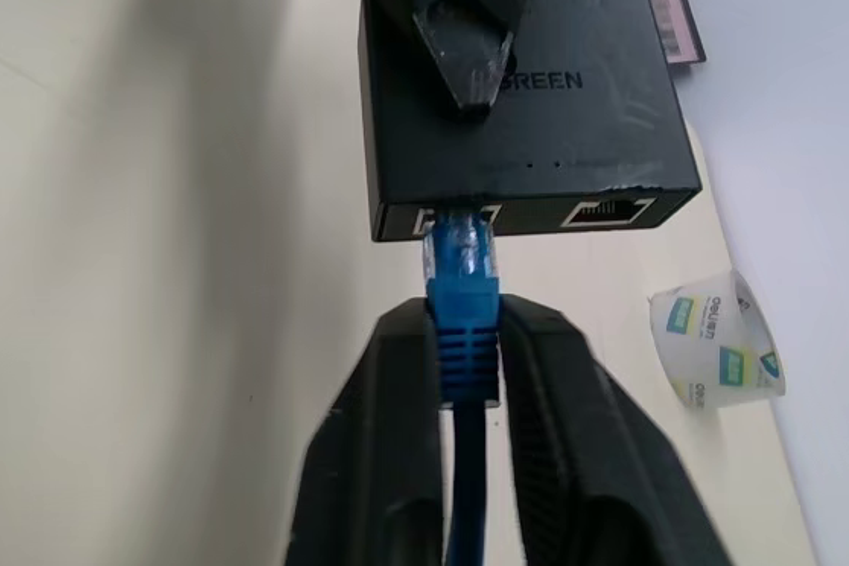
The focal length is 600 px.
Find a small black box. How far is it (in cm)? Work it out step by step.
Location: (581, 148)
Endpoints: (524, 15), (536, 233)
Apparent size = √((536 - 524)² + (233 - 15)²) = 218 px
True size ≈ 4.2 cm
Depth = focal length × true size / apparent size = 600 × 4.2 / 218 = 11.6 cm
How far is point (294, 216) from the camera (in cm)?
20.8
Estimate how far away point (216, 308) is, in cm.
17.1
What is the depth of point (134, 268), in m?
0.156
